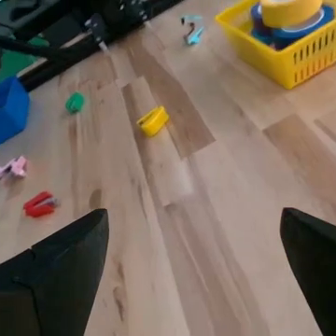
The approach-axis offset between the TCP and the yellow basket at (305, 50) is 220 millimeters.
The left-right offset of the yellow basket at (305, 50) with respect to the end effector is 122 millimeters right.
To bring the jaws onto the yellow basket at (305, 50) vertically in the wrist view, the gripper should travel 60 millimeters up.
